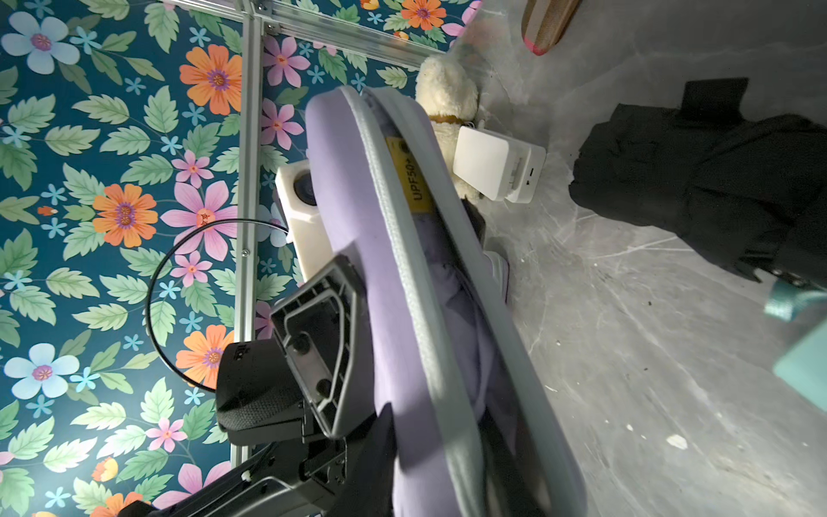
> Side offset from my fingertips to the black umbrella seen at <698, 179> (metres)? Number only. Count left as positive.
-0.153
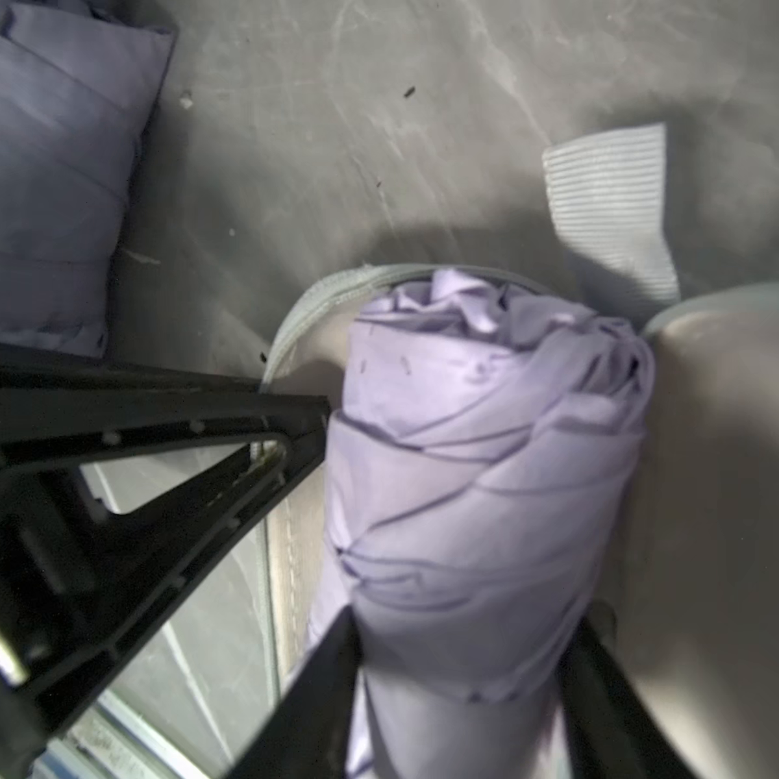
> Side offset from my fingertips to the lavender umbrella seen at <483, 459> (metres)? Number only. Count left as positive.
-0.006
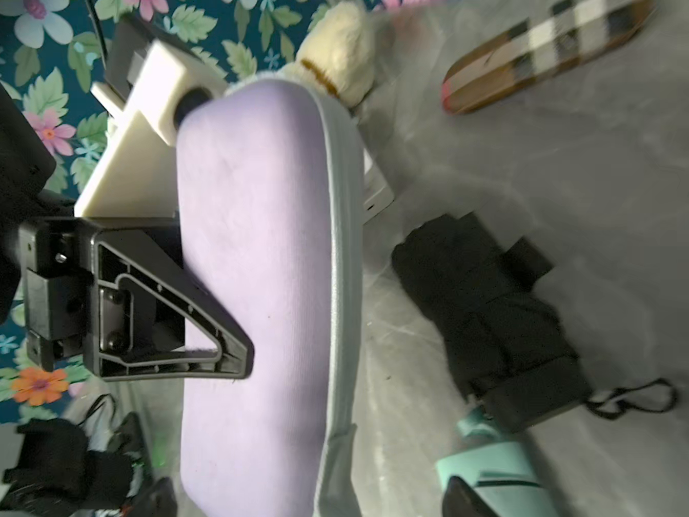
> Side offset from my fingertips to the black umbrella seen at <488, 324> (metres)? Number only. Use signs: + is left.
-0.124
